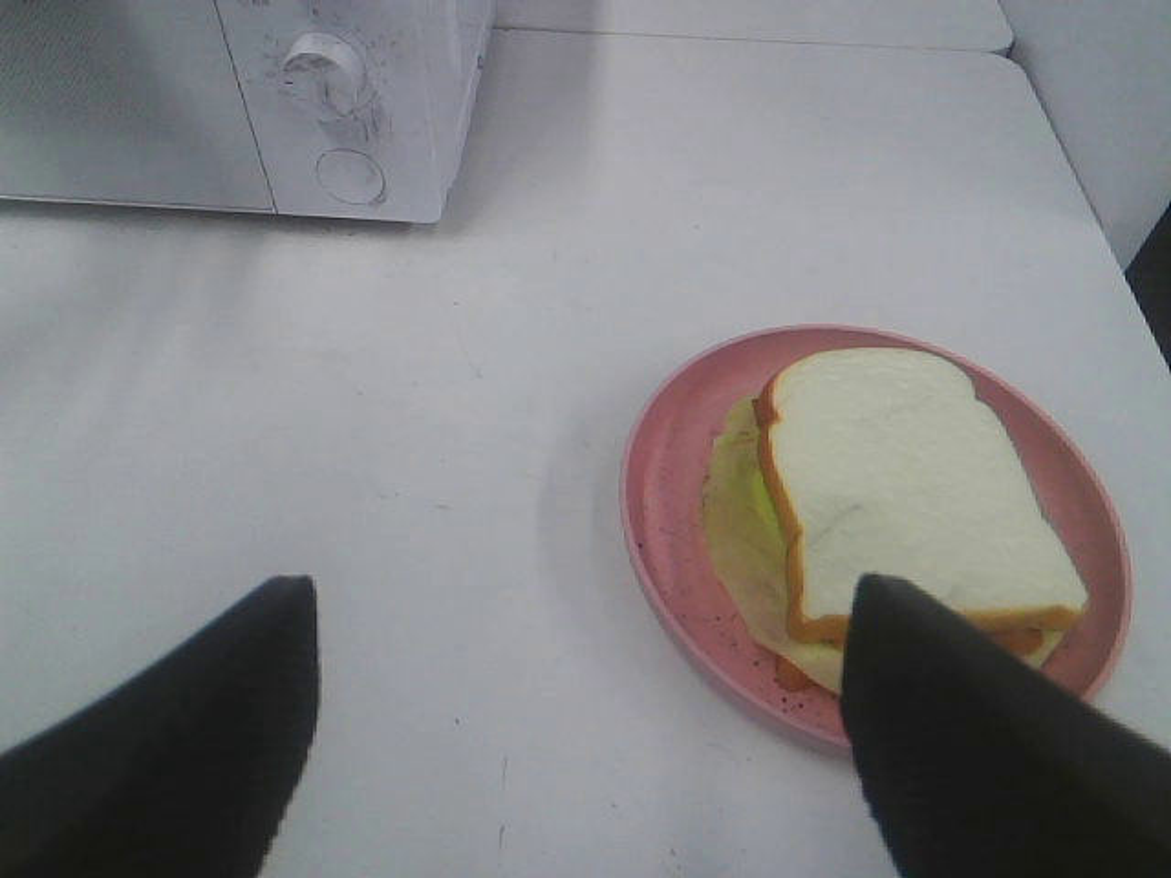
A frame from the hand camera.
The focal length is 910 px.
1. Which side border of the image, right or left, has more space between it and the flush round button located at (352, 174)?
right
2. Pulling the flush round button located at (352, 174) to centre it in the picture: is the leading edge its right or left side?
right
